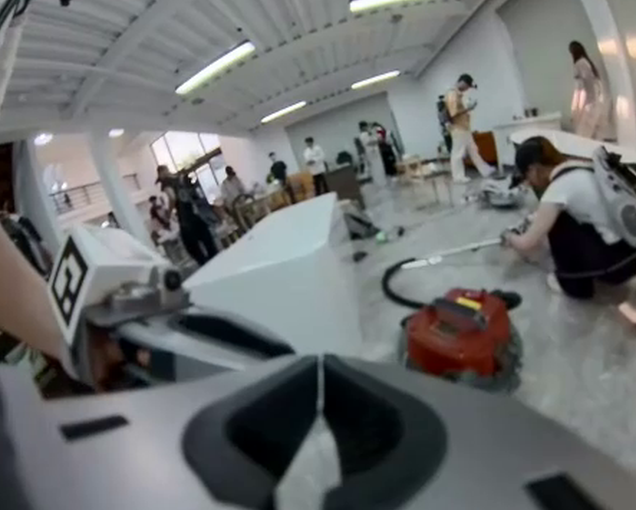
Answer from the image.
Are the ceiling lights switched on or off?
The ceiling lights are switched on.

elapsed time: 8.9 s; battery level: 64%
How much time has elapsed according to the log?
8.9 s

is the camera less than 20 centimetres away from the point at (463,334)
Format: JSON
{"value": false}

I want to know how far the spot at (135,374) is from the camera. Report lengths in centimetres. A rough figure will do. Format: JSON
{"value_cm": 10}

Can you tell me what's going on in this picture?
A wide-angle view from just behind a gripper shows a bright, busy room with several people, a red machine with a black hose on the floor, and someone crouching beside it.

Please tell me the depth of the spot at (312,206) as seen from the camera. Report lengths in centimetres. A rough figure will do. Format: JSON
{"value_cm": 173}

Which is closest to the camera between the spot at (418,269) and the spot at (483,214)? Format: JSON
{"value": "spot at (418,269)"}

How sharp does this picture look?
It is fairly soft and blurry, especially in the background, with curved wide-angle distortion.

